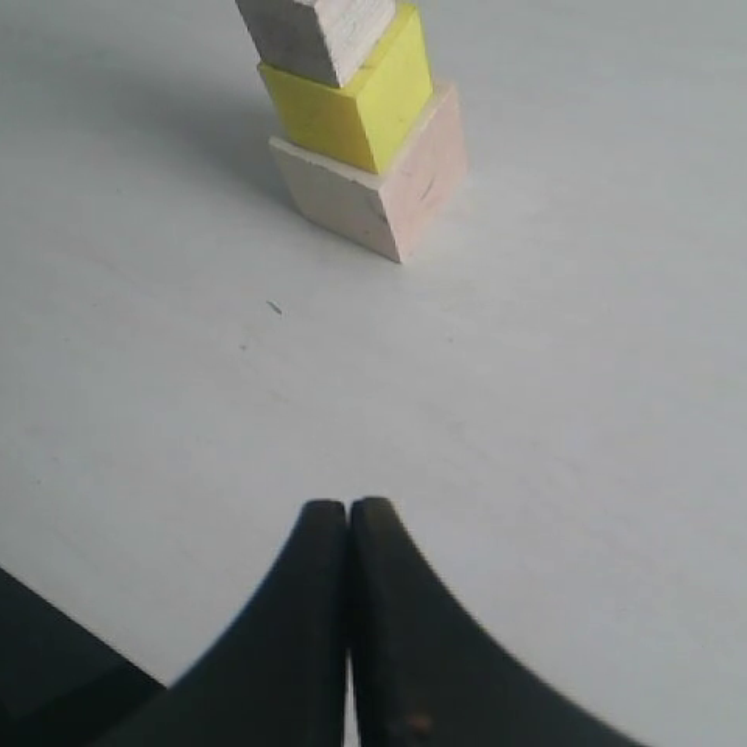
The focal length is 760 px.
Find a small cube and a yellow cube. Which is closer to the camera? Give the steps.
Small cube: at (383, 210), depth ~ 42.7 cm
Yellow cube: at (360, 123), depth ~ 37.7 cm
Comparison: 37.7 < 42.7
Answer: yellow cube
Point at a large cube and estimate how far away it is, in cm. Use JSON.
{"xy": [318, 39], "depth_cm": 34.0}
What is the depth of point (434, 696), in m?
0.068
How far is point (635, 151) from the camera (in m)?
0.472
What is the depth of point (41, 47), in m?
0.646
